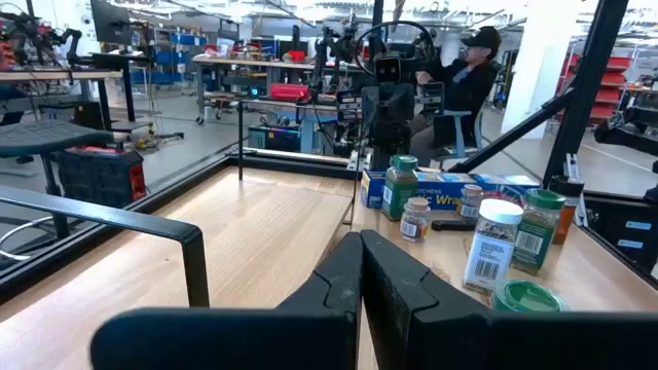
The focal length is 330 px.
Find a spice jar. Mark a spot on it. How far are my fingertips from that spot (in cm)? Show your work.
Where the fingertips would meet: at (362, 245), depth ≈ 11.0 cm
Spice jar: at (501, 214), depth ≈ 36.4 cm
Forward = object depth - fingertip depth = 36.4 - 11.0 = 25.4 cm
Right of the fingertips ≈ 17.6 cm
Down from the fingertips ≈ 1.0 cm
Distance = √(forward² + right² + down²) = √(25.4² + 17.6² + 1.0²) = 30.9 cm
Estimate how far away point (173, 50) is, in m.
3.619
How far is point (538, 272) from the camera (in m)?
0.448
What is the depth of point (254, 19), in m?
3.535
